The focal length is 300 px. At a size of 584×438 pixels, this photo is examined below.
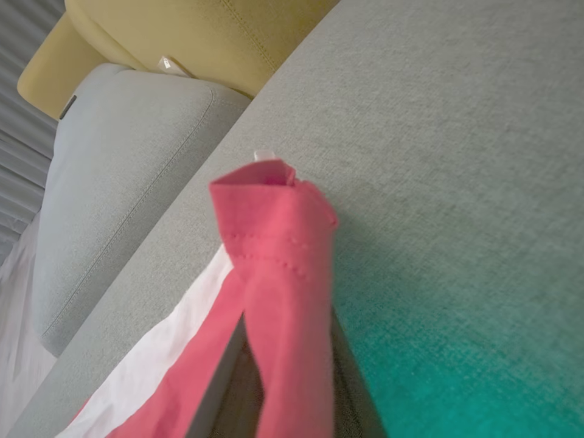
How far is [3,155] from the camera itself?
8.970 feet

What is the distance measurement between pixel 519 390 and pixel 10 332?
253.3cm

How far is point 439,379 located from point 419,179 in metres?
0.08

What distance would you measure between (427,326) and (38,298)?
61.9cm

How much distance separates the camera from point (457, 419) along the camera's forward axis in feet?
0.28

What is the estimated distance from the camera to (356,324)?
0.382 ft

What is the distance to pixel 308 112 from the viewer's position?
0.21 meters

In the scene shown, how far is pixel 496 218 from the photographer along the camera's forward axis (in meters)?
0.11

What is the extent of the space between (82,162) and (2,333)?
2.05m

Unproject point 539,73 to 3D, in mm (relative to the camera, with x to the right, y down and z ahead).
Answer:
(103, -61, 128)

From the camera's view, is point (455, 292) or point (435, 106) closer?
point (455, 292)

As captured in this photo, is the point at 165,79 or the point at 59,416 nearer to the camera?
the point at 59,416

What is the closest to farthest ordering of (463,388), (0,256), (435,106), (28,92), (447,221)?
(463,388), (447,221), (435,106), (28,92), (0,256)

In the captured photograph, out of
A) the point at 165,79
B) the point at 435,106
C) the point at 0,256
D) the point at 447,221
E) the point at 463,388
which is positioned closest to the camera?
the point at 463,388

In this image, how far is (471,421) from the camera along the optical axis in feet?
0.27

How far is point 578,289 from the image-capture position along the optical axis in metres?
0.09

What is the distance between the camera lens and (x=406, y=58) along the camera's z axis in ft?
0.60

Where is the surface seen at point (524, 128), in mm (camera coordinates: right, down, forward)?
(90, -35, 119)

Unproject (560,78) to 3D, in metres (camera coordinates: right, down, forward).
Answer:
(0.107, -0.056, 0.121)

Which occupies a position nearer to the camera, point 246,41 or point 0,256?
point 246,41

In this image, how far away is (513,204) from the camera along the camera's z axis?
0.11 meters

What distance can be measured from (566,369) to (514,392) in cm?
1.5

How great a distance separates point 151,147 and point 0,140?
11.096 feet
